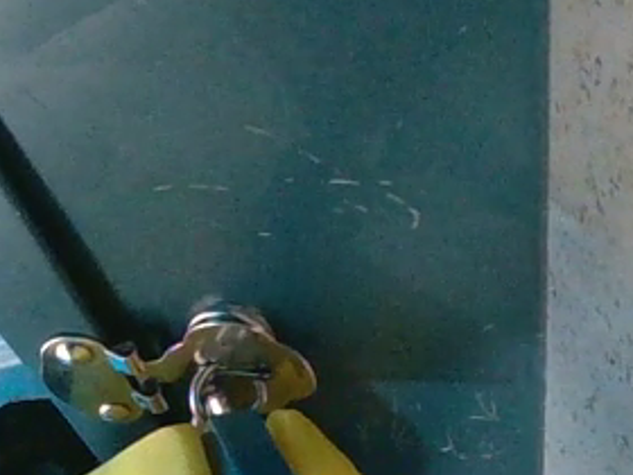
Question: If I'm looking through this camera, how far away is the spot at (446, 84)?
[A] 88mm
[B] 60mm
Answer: A

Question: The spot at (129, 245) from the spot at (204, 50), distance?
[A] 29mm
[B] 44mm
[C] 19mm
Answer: A

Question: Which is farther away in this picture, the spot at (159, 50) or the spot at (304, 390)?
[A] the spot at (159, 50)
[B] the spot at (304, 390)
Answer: B

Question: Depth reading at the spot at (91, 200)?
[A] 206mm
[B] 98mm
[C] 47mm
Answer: B

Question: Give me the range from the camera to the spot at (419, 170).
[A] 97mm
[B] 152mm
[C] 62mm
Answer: A

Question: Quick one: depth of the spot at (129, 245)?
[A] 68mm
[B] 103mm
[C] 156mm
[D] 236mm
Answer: B

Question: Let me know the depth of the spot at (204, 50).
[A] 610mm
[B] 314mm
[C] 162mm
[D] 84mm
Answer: D

